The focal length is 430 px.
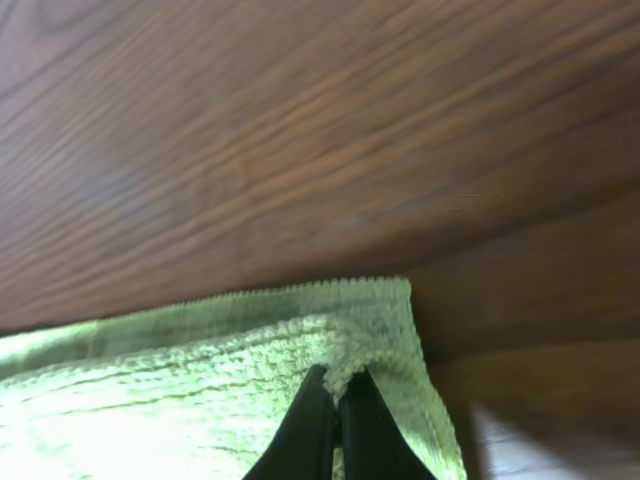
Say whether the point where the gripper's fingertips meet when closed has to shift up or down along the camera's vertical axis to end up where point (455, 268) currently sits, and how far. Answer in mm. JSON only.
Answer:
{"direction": "up", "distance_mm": 27}

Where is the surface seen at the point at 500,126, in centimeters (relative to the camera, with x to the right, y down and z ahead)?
(4.7, -2.9, 11.0)

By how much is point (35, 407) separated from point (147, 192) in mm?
112

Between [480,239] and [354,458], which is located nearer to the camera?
[354,458]

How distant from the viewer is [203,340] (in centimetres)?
15.4

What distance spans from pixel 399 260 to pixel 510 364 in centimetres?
3.9

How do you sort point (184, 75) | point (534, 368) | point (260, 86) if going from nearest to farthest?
point (534, 368)
point (260, 86)
point (184, 75)

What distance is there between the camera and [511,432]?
0.104m

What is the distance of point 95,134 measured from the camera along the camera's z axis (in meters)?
0.212

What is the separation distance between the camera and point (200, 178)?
6.66 inches

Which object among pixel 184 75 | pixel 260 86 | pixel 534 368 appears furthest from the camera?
pixel 184 75

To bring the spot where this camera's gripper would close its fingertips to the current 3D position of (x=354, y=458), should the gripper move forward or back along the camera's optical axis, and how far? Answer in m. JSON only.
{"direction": "back", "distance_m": 0.035}

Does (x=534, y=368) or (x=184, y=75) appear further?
(x=184, y=75)

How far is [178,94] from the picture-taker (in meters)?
0.181

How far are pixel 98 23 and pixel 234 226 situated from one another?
0.146m

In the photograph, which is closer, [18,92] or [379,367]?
[379,367]

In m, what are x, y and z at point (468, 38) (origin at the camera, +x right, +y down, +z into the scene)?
(0.041, -0.055, 0.116)

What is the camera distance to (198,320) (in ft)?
0.534

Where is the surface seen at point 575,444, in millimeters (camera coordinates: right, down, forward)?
(58, 47, 96)

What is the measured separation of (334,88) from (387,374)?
0.291 ft

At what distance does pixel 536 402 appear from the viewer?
10.1 cm

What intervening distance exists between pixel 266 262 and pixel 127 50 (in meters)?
0.132

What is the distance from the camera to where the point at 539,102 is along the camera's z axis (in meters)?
0.105

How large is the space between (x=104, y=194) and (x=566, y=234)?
190 mm

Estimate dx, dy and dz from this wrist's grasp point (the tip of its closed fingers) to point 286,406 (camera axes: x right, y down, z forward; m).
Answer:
(-0.012, 0.016, 0.038)

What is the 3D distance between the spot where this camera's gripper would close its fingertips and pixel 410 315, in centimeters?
3.5

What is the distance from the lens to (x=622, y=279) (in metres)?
0.094
